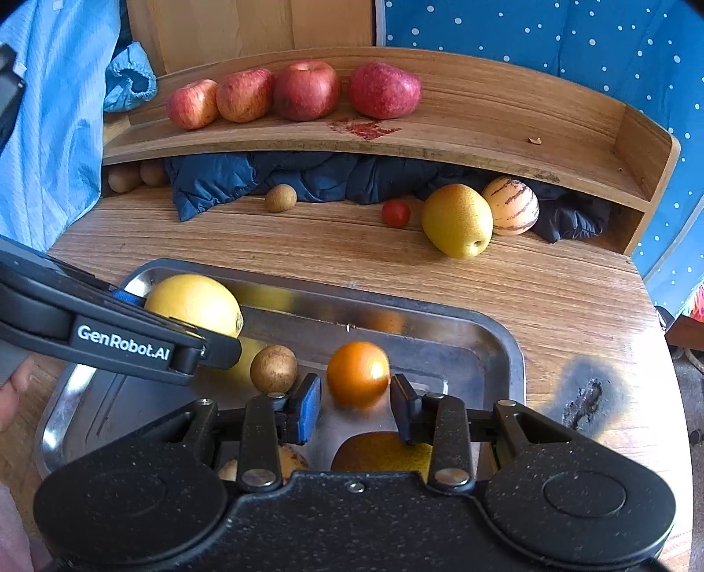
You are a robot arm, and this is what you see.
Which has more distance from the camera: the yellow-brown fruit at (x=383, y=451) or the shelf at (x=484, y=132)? shelf
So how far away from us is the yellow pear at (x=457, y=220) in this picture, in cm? 21.7
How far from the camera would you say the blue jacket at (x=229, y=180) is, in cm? 29.3
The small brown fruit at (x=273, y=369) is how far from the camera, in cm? 16.9
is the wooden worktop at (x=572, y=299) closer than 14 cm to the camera nope
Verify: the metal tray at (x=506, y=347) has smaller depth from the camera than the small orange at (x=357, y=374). nope
